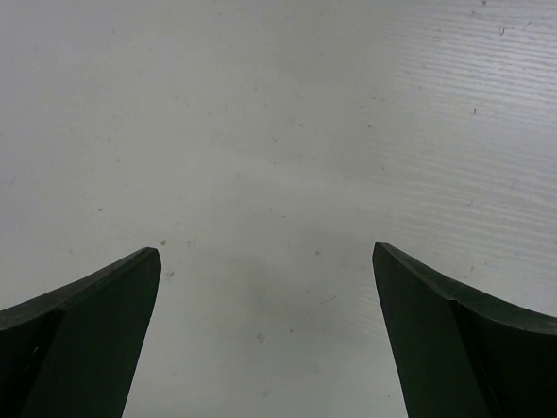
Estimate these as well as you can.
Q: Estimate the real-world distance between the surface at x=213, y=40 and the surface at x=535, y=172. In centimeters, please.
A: 22.0
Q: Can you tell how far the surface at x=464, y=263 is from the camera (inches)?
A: 8.8
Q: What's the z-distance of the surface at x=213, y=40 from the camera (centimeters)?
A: 26.1
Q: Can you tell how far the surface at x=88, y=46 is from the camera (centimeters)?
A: 30.1
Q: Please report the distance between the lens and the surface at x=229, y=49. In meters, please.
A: 0.258
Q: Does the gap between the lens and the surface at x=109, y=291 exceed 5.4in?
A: No
